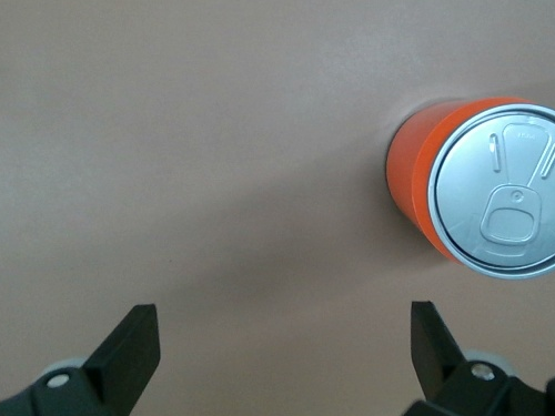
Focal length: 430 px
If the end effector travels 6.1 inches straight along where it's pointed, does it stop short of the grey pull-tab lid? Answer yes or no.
Yes
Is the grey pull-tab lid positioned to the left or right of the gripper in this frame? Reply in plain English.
Aligning the TCP with the grey pull-tab lid requires a shift to the right.
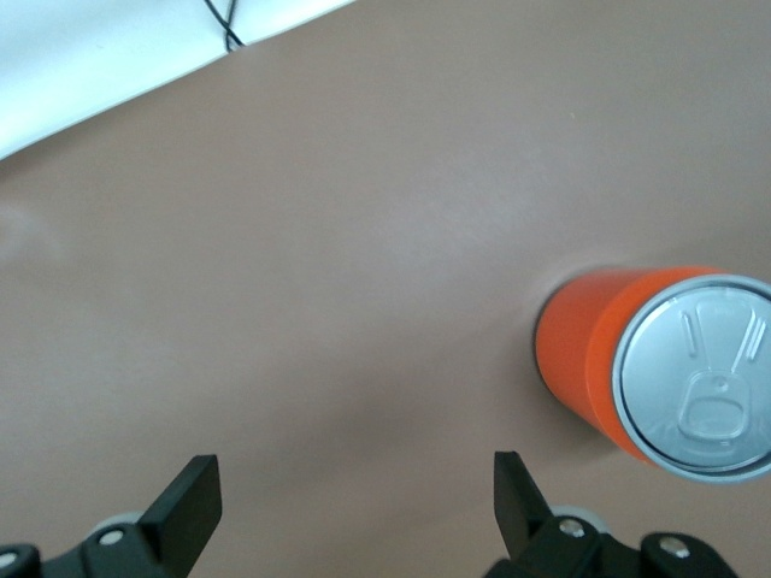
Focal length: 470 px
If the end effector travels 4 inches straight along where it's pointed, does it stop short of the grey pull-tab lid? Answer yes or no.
Yes
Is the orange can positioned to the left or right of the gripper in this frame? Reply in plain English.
Aligning the TCP with the orange can requires a shift to the right.
